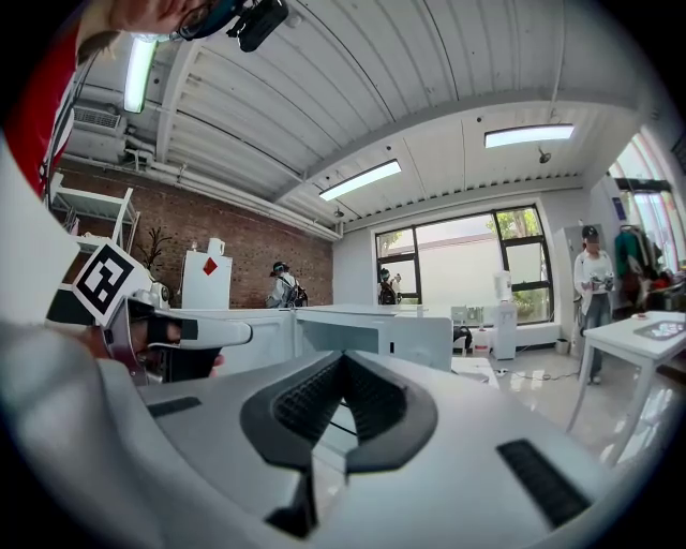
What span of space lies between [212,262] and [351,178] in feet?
5.972

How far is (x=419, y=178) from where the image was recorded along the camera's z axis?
213.6 centimetres

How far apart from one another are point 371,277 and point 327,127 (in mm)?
2650

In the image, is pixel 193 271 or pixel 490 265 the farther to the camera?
pixel 490 265

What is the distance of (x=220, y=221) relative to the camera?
1.978 meters

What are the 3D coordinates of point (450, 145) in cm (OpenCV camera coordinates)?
(129.9, -153.5, 144.6)

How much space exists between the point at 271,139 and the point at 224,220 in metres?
1.340

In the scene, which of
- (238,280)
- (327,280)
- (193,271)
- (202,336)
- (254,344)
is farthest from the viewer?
(327,280)

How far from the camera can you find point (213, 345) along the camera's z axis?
0.114 meters

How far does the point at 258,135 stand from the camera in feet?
4.440

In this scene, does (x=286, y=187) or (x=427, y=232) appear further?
(x=427, y=232)

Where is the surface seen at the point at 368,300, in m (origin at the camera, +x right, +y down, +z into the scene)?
(0.508, 0.600, 3.279)

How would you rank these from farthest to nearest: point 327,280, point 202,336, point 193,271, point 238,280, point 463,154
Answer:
point 327,280
point 238,280
point 463,154
point 193,271
point 202,336

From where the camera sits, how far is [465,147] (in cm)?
141.8

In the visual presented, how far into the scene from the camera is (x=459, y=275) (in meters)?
2.479

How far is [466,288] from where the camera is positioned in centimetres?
237.9

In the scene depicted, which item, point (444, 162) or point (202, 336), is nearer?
point (202, 336)

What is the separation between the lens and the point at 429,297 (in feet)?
8.963

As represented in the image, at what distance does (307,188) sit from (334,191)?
2.268 ft

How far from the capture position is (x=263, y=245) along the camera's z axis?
100.25 inches

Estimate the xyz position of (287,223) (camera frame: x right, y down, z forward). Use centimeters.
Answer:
(-106.7, -92.3, 293.6)

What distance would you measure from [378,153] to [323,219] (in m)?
2.007

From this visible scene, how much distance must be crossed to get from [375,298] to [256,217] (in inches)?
105.33
